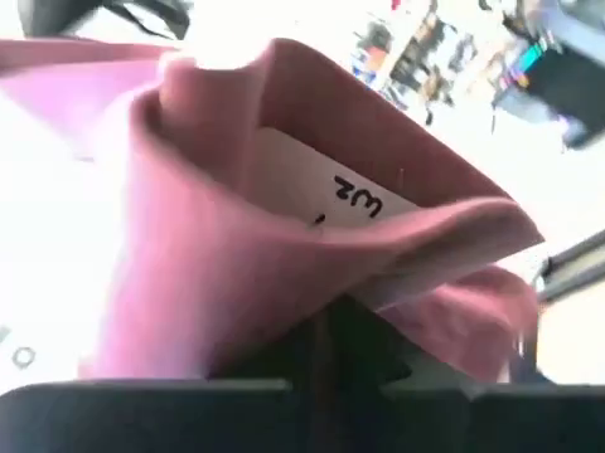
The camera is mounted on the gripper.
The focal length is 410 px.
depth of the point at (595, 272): 20.9 inches
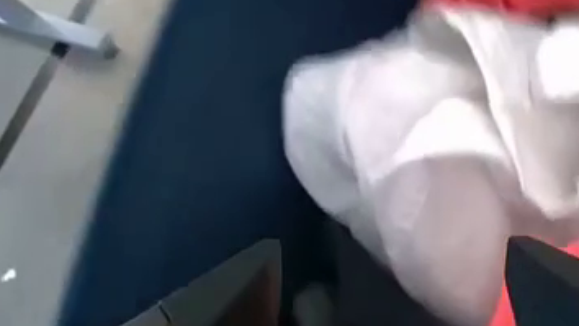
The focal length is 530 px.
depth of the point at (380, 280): 10.8 inches
